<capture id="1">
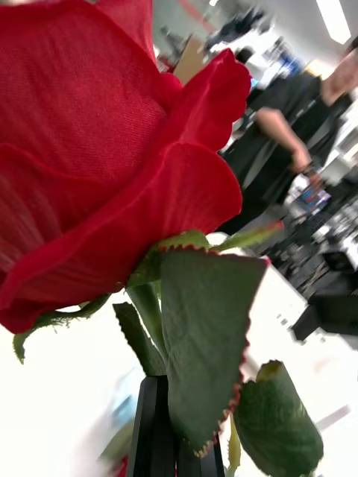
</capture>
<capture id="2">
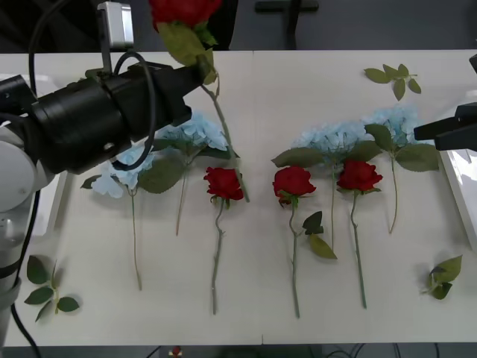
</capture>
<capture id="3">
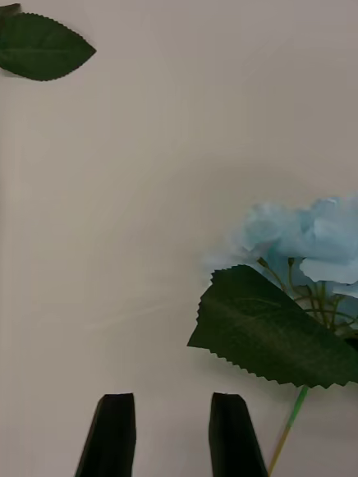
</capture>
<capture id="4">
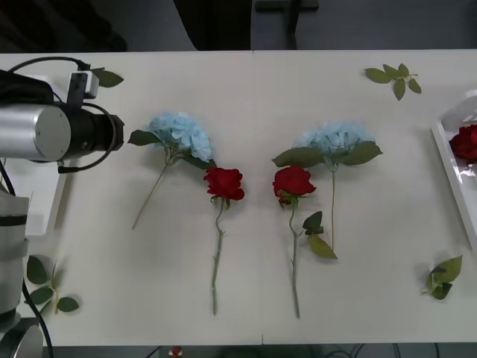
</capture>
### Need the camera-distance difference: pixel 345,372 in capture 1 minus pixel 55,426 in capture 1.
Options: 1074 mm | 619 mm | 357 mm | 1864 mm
357 mm

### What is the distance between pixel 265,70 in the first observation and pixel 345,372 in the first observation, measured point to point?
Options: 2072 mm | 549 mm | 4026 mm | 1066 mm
2072 mm

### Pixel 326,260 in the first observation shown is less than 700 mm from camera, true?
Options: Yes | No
Yes

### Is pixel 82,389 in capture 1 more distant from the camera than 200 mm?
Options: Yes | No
Yes

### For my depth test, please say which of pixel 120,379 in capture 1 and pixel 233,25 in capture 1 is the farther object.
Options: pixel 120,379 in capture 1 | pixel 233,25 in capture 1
pixel 233,25 in capture 1

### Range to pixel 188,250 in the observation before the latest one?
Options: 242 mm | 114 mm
242 mm

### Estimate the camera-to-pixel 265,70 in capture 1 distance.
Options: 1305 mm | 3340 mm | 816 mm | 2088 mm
2088 mm

